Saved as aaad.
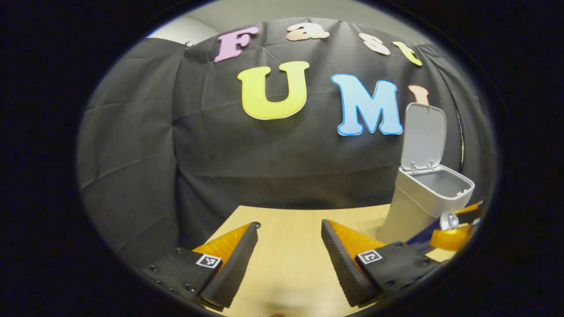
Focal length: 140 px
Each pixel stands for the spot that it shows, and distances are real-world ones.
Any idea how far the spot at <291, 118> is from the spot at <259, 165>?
28.4 centimetres

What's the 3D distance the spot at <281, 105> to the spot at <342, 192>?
53.8 centimetres

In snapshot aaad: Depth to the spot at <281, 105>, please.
57.3 centimetres

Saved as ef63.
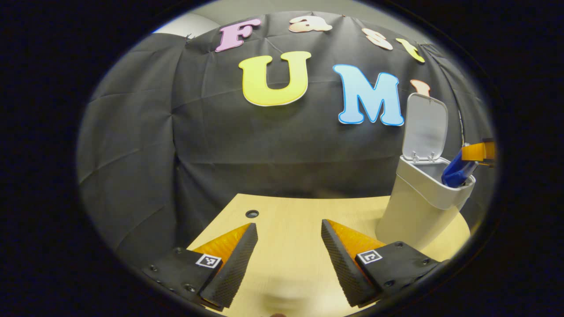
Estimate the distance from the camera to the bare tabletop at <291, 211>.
57.0 centimetres

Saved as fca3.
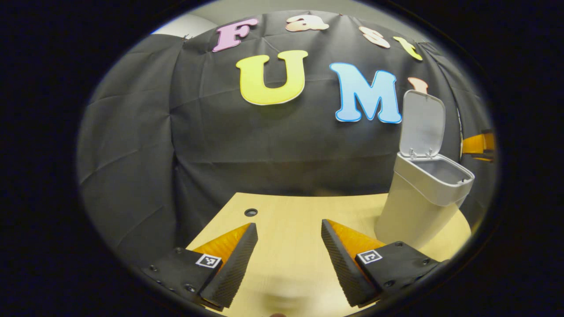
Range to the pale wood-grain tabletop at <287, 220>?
50.3 centimetres

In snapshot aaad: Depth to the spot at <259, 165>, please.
65.9 centimetres

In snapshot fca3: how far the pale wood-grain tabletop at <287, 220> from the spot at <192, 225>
81.6 centimetres

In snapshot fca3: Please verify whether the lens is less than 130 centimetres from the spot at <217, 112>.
Yep

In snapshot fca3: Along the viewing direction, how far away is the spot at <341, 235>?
9.9 centimetres

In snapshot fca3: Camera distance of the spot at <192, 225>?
80.0 centimetres

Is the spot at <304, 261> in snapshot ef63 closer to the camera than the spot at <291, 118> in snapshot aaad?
Yep

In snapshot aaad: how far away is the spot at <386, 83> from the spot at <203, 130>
100.3 centimetres

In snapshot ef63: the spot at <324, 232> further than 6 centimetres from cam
Yep

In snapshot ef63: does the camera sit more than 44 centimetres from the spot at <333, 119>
Yep

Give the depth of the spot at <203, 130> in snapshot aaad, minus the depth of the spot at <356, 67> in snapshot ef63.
21.5 centimetres

